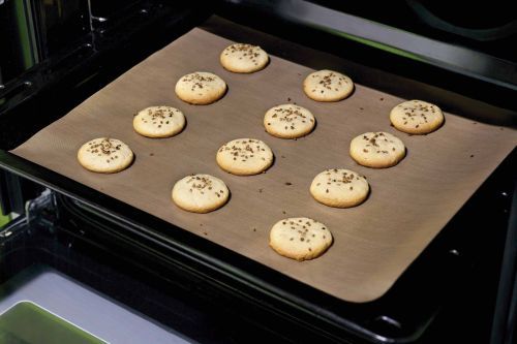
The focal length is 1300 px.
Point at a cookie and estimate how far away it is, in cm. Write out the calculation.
Location: (300, 238)
Opposite edges: (269, 237), (331, 240)
Size in the image = sqrt((331 - 269)**2 + (240 - 237)**2) = 62 px
Actual size ~ 5.9 cm
Distance from the camera = focal length * actual size / size in the image = 1300 * 5.9 / 62 = 123.7 cm
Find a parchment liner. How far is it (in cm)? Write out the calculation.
Location: (298, 161)
Opposite edges: (46, 128), (463, 202)
Size in the image = sqrt((463 - 46)**2 + (202 - 128)**2) = 424 px
Actual size ~ 43.8 cm
Distance from the camera = focal length * actual size / size in the image = 1300 * 43.8 / 424 = 134.3 cm
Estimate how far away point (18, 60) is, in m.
1.44
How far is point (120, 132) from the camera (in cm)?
139.9
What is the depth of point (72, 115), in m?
1.39
